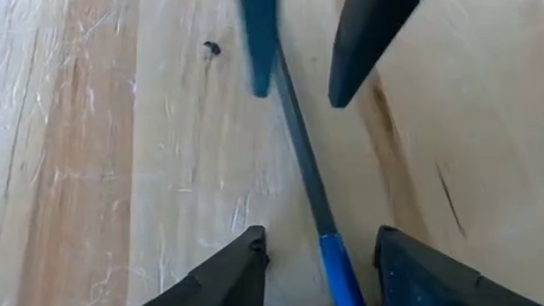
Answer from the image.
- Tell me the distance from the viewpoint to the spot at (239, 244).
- 9.0 centimetres
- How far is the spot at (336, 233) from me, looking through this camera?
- 10.7 centimetres
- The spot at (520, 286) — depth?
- 9.4 centimetres
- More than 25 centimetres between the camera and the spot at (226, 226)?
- no
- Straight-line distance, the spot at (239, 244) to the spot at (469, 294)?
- 4.9 centimetres
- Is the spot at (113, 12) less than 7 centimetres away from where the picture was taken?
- no
